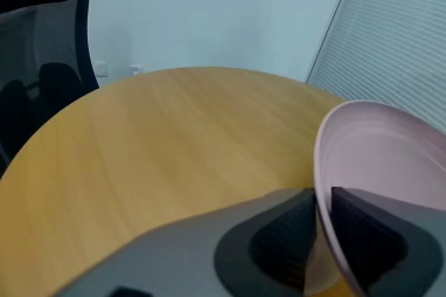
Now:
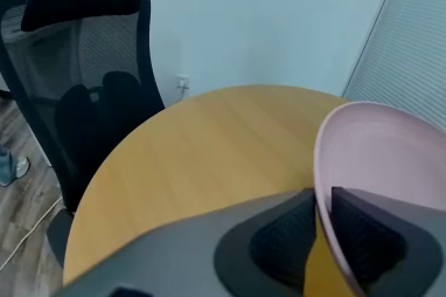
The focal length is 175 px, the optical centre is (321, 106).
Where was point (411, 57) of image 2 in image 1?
[376, 41]
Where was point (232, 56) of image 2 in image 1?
[186, 43]
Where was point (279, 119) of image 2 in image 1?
[206, 106]
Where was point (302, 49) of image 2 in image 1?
[262, 34]
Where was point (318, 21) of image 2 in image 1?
[278, 3]
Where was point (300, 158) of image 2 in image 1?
[217, 152]
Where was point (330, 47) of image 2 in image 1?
[292, 31]
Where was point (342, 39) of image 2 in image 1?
[305, 23]
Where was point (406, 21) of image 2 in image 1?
[372, 3]
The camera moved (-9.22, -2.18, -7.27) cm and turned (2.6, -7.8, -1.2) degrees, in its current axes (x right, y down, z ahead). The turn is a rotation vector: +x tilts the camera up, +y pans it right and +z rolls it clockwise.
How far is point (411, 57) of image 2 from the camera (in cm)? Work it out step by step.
In image 1: (376, 41)
Lens distortion: too large to triangulate
Depth ≈ 88.3 cm
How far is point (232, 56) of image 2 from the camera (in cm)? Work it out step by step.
In image 1: (186, 43)
Lens distortion: too large to triangulate
Depth ≈ 104.5 cm
